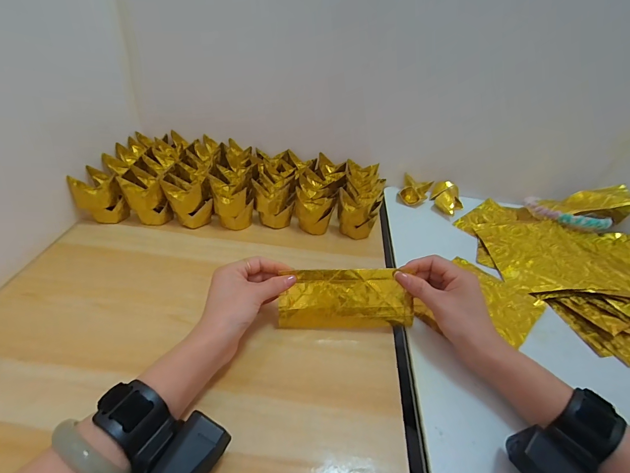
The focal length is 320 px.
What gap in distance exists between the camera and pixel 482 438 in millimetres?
281

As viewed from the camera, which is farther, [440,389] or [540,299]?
[540,299]

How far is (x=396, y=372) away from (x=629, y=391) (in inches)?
9.85

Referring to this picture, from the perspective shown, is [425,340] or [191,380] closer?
[191,380]

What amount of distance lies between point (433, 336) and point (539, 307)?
159 millimetres

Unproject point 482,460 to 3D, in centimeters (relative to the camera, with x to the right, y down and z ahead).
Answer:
(14.2, 19.0, 26.7)

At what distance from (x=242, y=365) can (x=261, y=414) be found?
52 millimetres

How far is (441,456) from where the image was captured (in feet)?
0.870

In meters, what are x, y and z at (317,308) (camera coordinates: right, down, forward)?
(0.002, 0.080, 0.347)

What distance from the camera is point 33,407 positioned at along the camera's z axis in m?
0.274

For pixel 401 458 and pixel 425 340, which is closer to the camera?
pixel 401 458

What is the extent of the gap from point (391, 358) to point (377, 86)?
622mm

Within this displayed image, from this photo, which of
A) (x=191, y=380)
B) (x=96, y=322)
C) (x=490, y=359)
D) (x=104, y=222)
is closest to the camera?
(x=191, y=380)

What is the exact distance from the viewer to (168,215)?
1.574 ft

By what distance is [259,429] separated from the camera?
277 mm

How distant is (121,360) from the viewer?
0.317m

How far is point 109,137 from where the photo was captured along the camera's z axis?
2.061 feet

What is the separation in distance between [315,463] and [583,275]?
0.425 meters

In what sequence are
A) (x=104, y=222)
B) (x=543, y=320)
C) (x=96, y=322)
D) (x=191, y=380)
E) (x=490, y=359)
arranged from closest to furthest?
(x=191, y=380), (x=490, y=359), (x=96, y=322), (x=543, y=320), (x=104, y=222)

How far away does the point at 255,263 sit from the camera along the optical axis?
0.338m

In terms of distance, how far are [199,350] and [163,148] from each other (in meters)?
0.429

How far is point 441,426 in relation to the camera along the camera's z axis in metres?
0.283

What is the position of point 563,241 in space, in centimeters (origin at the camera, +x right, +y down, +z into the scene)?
(38.4, 0.8, 48.9)
